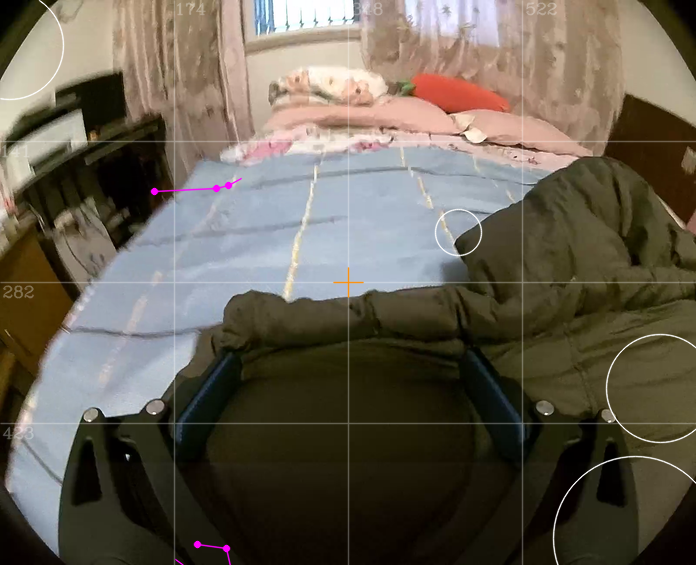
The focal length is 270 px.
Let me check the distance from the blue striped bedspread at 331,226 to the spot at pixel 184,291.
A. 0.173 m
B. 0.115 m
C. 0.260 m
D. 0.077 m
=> A. 0.173 m
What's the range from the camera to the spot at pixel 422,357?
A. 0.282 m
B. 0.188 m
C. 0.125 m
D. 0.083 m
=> C. 0.125 m
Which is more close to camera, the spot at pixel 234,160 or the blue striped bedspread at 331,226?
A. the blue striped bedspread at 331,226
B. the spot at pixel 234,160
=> A. the blue striped bedspread at 331,226
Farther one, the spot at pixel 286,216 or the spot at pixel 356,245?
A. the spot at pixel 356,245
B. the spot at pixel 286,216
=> B. the spot at pixel 286,216
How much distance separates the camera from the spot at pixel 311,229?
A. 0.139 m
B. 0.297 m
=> B. 0.297 m
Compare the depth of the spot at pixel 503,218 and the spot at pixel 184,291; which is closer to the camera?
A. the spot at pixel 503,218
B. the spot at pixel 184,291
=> A. the spot at pixel 503,218
